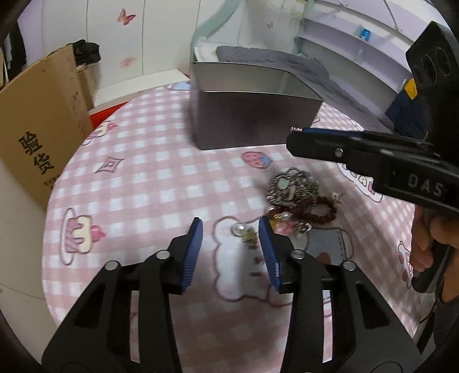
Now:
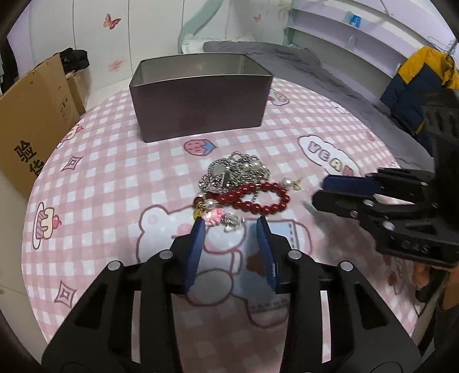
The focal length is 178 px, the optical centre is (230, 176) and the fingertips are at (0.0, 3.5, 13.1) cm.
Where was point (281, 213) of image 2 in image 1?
[332, 222]
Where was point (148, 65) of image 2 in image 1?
[200, 70]
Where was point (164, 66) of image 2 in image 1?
[216, 73]
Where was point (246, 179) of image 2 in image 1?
[306, 193]
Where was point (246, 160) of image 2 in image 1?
[304, 176]
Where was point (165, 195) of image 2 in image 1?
[235, 206]
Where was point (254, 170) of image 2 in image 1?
[310, 184]
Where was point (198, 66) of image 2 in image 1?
[247, 78]
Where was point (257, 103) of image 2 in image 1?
[306, 123]
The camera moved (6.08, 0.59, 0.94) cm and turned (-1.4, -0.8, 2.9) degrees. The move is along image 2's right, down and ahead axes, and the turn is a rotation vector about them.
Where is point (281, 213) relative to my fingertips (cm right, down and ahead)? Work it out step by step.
Match in image 1: (332, 222)
Lens distortion: too large to triangulate
Depth ~ 14.0 cm
Right of the camera ~ 4.2 cm
Down from the camera ~ 3.0 cm
Offset = (right, down, depth) - fingertips = (4.2, 3.0, 14.0) - (0.0, 3.5, 13.1) = (4.2, -0.5, 0.9) cm
If I closed now, would that point be between the fingertips? maybe
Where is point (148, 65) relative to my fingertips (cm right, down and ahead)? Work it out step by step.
Match in image 1: (200, 70)
Lens distortion: too large to triangulate
Depth ~ 17.7 cm
Right of the camera ~ -10.6 cm
Down from the camera ~ -14.3 cm
Offset = (right, down, depth) - fingertips = (-10.6, -14.3, 17.7) - (0.0, 3.5, 13.1) = (-10.6, -17.8, 4.6) cm
If I closed now, would that point be between the fingertips? no
